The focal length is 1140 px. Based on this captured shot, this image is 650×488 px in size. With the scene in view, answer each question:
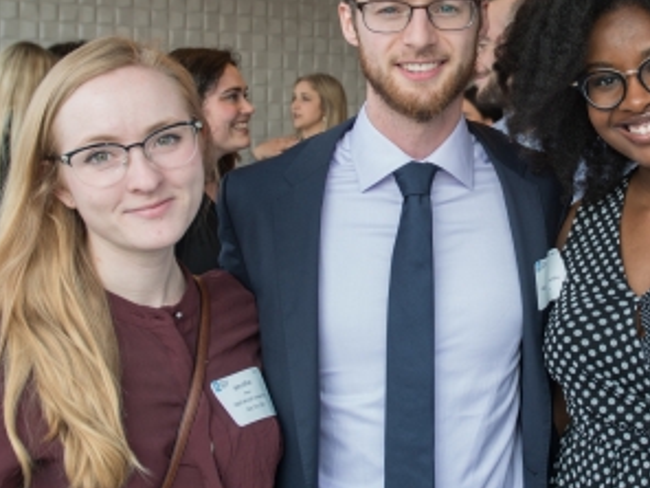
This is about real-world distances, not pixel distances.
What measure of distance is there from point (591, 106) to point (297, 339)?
1.91ft

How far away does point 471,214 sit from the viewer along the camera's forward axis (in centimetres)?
190

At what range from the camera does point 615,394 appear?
1.68m

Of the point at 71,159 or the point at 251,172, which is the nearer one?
the point at 71,159

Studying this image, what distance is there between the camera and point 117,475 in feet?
4.87

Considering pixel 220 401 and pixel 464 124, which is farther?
pixel 464 124

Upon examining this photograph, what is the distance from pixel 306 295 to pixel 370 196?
0.21 metres

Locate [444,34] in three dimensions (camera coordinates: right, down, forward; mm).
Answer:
(191, -335, 1812)

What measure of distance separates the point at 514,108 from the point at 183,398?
2.55ft

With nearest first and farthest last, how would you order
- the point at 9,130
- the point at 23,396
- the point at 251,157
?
1. the point at 23,396
2. the point at 9,130
3. the point at 251,157

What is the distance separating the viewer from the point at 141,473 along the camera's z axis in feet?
5.07

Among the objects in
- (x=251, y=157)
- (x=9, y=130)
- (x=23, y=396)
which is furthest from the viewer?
(x=251, y=157)

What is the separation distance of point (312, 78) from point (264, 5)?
133cm

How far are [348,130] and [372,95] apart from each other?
11 cm

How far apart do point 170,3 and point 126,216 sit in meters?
5.32

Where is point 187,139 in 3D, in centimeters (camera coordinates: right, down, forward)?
(-19, -15, 165)

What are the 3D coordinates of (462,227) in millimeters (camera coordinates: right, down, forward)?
(228, -27, 1889)

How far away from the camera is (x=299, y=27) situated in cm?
713

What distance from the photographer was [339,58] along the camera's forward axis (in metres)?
7.32

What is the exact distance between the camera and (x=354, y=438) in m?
1.81

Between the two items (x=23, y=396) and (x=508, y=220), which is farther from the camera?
(x=508, y=220)

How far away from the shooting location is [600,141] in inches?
76.1

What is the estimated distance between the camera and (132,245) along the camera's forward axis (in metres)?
1.59
